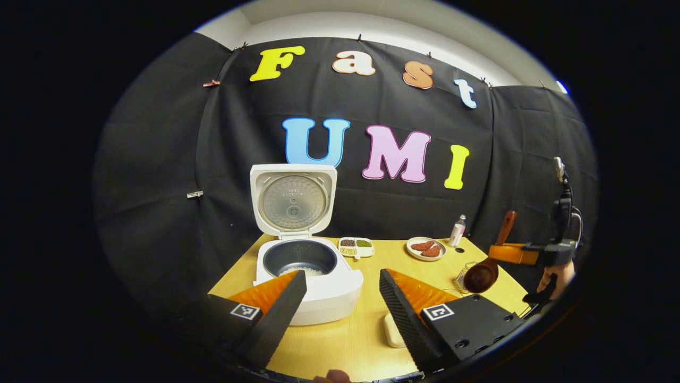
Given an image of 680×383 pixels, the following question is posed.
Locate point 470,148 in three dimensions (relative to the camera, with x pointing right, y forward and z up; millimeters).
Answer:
(807, 786, 323)

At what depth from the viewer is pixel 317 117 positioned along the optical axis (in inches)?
29.20

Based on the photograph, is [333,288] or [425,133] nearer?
[333,288]

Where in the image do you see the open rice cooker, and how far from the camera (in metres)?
[305,266], 0.500 metres

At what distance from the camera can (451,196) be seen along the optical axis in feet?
2.806

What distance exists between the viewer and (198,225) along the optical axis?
0.662m

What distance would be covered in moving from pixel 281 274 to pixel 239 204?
1.828 ft

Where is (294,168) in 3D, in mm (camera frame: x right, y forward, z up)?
(-116, 416, 74)

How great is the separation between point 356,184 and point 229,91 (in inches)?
37.35

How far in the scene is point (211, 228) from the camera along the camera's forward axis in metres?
0.745

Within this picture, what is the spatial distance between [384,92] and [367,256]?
0.899m

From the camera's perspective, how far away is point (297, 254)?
501 mm

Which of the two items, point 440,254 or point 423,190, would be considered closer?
point 440,254

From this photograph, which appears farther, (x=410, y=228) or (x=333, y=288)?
(x=410, y=228)

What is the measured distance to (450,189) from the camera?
84.4cm

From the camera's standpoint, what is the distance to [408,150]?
2.592 feet

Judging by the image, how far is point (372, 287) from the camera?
468mm

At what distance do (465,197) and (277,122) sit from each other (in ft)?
3.907

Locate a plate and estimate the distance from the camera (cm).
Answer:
(426, 248), 69.4 cm
